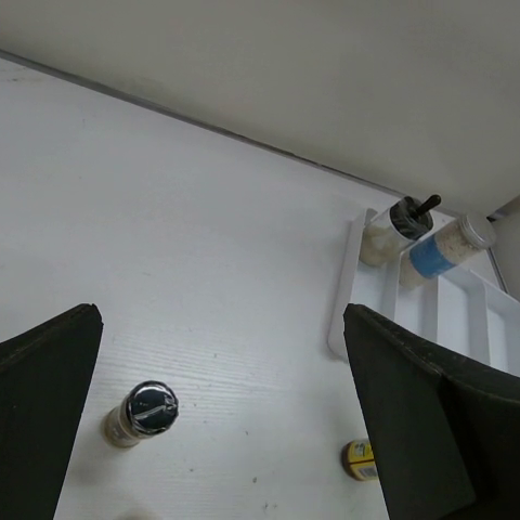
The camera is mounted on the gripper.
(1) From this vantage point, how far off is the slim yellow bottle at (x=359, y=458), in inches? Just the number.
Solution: 18.9
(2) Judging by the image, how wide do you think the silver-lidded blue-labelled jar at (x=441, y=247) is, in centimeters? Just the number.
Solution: 5.8
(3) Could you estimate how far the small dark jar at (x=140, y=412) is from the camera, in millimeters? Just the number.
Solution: 320
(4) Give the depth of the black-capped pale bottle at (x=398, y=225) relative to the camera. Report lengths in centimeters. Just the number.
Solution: 60.2
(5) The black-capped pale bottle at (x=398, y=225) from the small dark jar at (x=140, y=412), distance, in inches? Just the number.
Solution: 17.6
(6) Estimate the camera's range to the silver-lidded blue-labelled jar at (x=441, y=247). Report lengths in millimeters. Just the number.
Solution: 613
